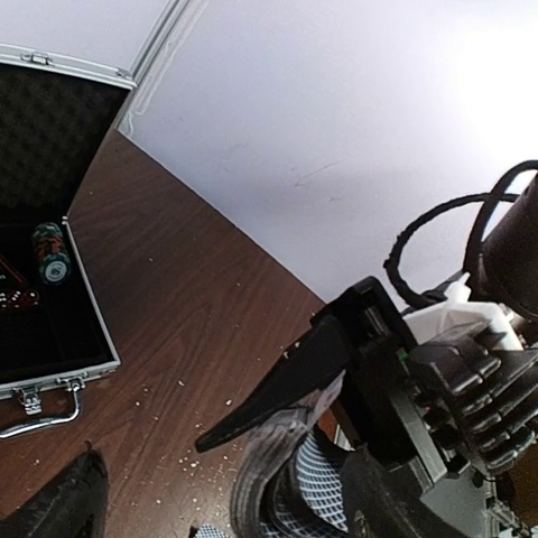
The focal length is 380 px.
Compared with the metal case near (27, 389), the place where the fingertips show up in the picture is lower.
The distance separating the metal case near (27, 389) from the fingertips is 27.3 cm.
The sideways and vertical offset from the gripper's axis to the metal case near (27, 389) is 17.8 cm left and 12.8 cm down.
